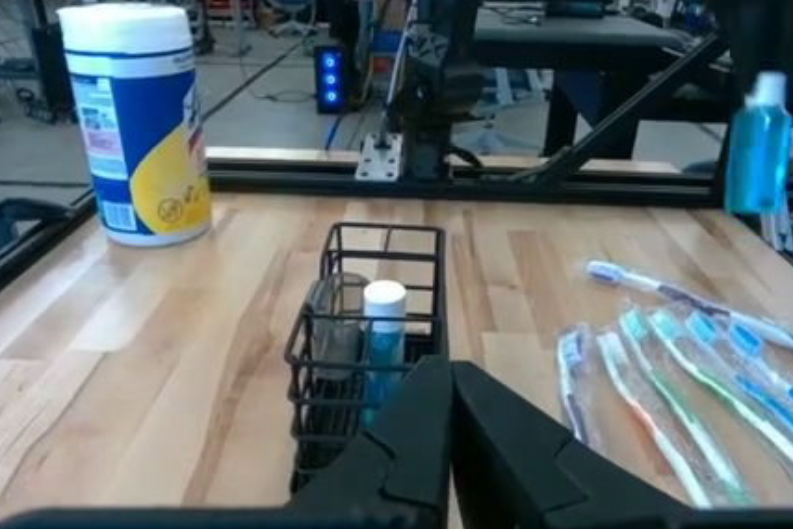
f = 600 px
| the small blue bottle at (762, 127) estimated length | 93 mm |
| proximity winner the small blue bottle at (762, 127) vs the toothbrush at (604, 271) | the small blue bottle |
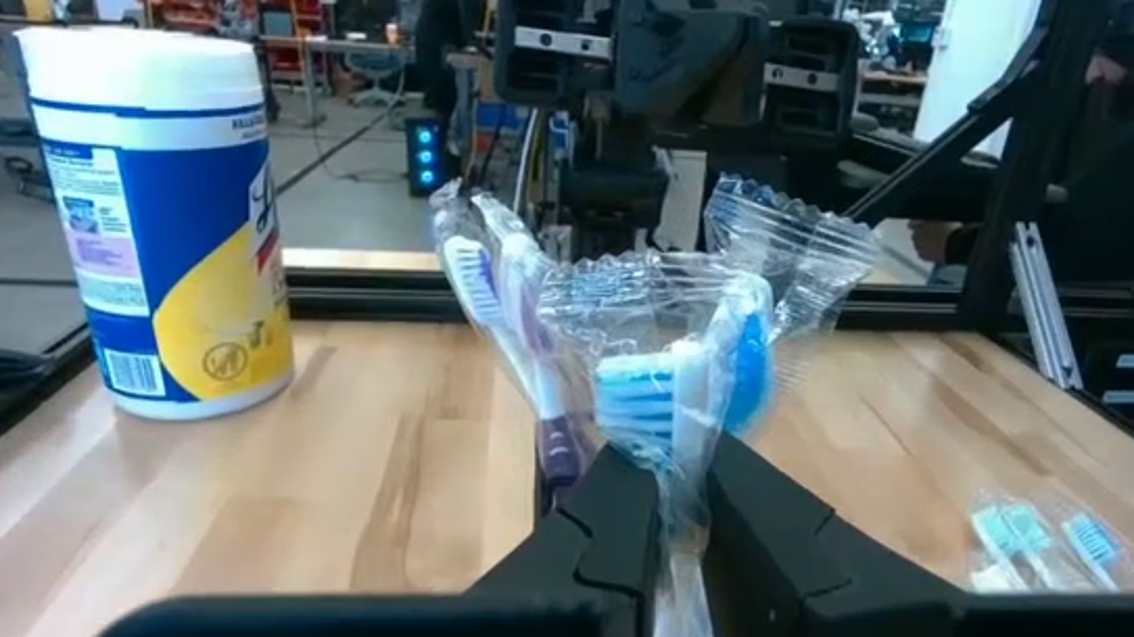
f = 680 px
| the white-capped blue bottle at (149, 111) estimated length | 215 mm |
